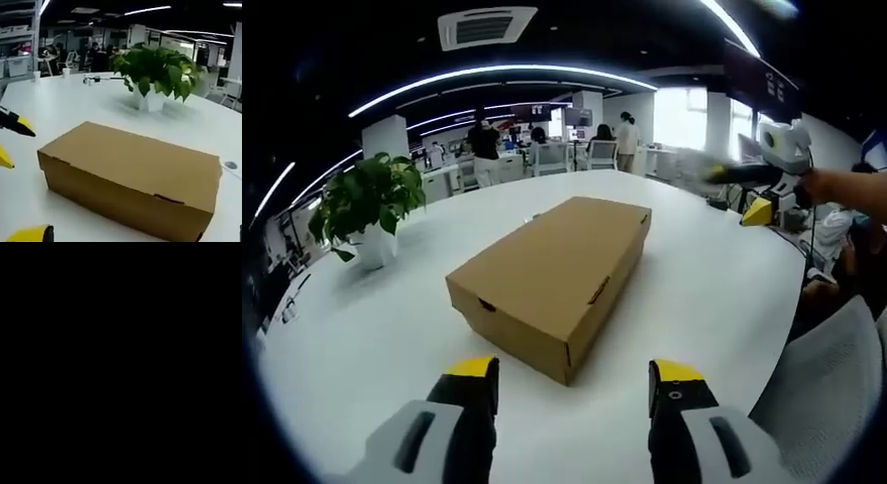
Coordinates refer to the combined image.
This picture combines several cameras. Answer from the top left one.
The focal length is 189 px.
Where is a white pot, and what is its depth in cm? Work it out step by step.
Pixel: (151, 101)
Edge pixels: (134, 98), (165, 98)
Apparent span = 165 - 134 = 31 px
Actual span: about 13.7 cm
Depth = focal length * actual span / apparent span = 189 * 13.7 / 31 = 83.5 cm
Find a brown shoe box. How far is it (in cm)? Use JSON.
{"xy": [132, 179], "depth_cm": 25.5}
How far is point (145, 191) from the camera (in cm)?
23.6
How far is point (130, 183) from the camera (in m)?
0.248
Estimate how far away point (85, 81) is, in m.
1.223
